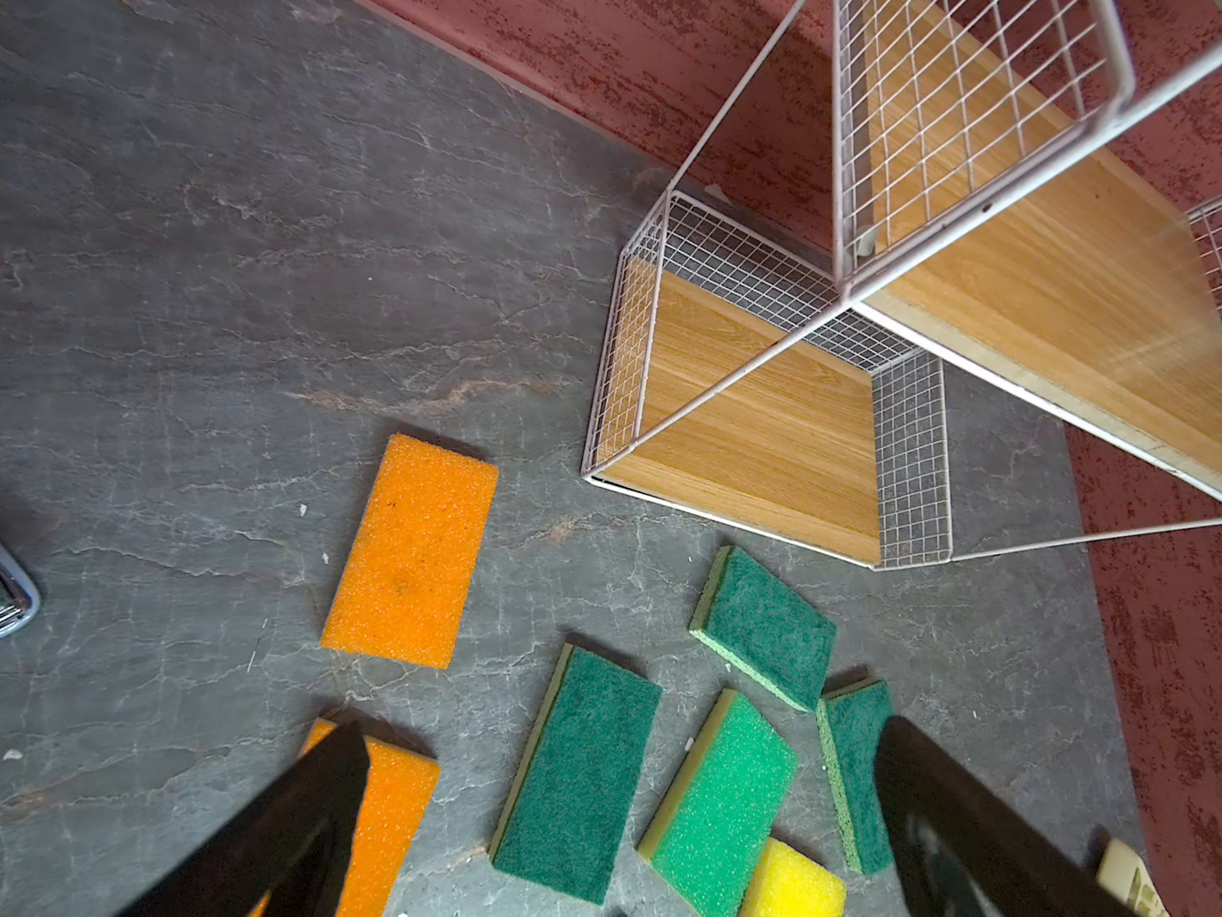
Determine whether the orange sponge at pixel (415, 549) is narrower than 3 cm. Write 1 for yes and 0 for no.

0

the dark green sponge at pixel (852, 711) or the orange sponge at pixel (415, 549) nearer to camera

Looks like the orange sponge.

